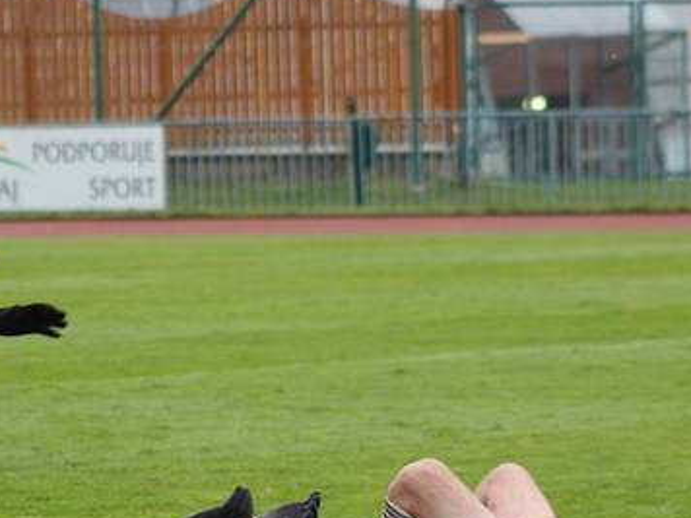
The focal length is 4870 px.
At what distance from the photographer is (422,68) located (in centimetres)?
7303

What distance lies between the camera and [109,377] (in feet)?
101

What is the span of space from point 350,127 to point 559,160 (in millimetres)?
2890

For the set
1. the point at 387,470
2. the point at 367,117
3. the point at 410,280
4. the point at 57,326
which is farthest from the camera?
the point at 367,117

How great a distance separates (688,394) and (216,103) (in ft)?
146

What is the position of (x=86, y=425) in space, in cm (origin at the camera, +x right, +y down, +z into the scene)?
(-140, 90, 2626)

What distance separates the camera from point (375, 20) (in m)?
72.7

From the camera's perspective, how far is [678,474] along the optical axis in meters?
22.6

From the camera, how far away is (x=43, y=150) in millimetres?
62262

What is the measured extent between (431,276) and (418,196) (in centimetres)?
2052

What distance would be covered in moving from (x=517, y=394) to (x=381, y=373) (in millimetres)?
2269

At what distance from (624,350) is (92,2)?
4043 cm

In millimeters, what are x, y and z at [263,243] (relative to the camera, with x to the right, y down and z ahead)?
(-930, -175, 54880)

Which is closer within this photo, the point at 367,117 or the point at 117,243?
the point at 117,243

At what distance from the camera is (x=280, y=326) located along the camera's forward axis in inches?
1432

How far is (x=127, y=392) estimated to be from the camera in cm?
2899

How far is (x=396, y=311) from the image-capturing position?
38.8 m

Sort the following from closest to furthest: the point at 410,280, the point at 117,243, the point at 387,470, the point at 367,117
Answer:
the point at 387,470 < the point at 410,280 < the point at 117,243 < the point at 367,117

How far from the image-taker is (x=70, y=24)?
71894 millimetres

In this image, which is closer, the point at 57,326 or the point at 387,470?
the point at 57,326

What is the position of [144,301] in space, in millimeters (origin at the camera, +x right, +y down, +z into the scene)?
(-1675, 356, 40572)

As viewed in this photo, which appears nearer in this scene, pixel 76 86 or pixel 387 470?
pixel 387 470

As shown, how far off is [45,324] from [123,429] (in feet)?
42.1
